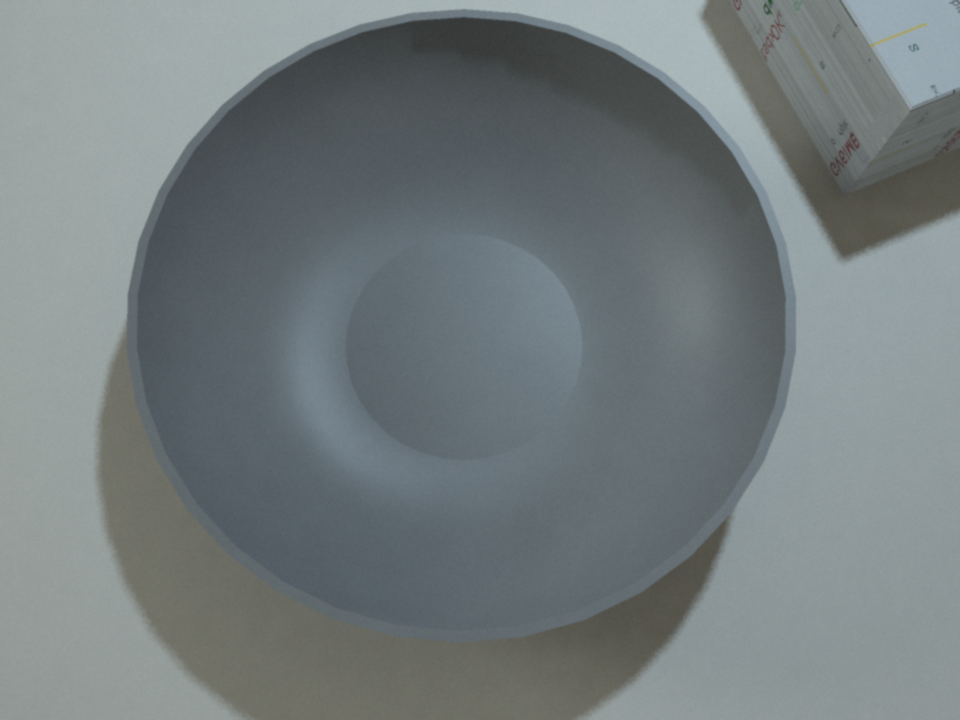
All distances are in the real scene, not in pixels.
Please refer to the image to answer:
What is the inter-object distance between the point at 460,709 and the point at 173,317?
0.493ft

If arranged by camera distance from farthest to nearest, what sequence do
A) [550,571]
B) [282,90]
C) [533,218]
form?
[533,218]
[282,90]
[550,571]

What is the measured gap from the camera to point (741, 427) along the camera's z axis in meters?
0.300

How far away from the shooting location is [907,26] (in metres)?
0.314

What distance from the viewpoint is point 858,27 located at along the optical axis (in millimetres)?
315

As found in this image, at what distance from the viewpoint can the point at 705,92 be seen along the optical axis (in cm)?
37.5

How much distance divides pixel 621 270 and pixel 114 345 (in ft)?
0.576

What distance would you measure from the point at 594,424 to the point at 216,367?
0.405 feet

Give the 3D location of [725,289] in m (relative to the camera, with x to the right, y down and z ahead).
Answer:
(0.078, -0.023, 0.323)

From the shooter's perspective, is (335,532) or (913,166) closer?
(335,532)

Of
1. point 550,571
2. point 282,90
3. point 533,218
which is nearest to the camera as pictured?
point 550,571

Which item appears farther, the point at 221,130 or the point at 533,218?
the point at 533,218

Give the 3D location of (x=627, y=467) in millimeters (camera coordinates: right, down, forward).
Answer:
(47, 34, 321)

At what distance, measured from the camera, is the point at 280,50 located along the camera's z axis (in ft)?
1.248

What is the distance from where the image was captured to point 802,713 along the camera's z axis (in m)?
0.312

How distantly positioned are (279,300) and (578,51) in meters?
0.128

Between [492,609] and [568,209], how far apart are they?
142 millimetres

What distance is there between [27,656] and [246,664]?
0.069 meters

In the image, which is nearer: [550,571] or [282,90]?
[550,571]

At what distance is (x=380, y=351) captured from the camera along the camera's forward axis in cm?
34.2

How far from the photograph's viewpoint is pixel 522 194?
1.166ft

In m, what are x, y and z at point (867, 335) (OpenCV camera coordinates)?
(0.133, -0.008, 0.348)

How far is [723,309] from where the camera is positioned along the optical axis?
323mm
